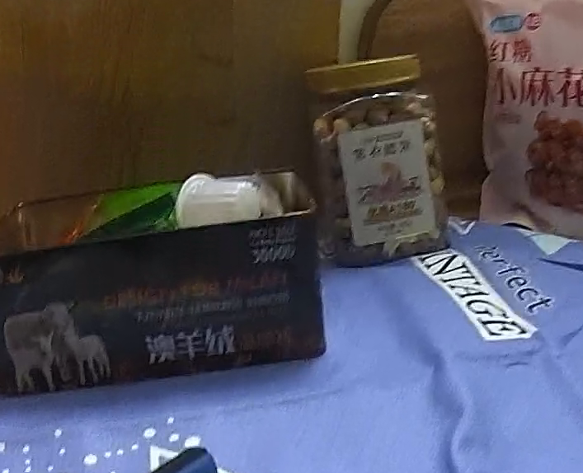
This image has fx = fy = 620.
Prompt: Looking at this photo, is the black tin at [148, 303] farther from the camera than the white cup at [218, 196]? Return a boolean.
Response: False

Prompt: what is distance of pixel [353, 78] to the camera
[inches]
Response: Roughly 18 inches.

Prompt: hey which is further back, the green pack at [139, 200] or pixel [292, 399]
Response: The green pack at [139, 200].

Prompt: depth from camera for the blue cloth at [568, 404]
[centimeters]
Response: Roughly 27 centimeters.

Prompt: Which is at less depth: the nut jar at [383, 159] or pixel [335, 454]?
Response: Pixel [335, 454].

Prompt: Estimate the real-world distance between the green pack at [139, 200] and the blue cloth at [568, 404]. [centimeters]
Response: Roughly 30 centimeters.

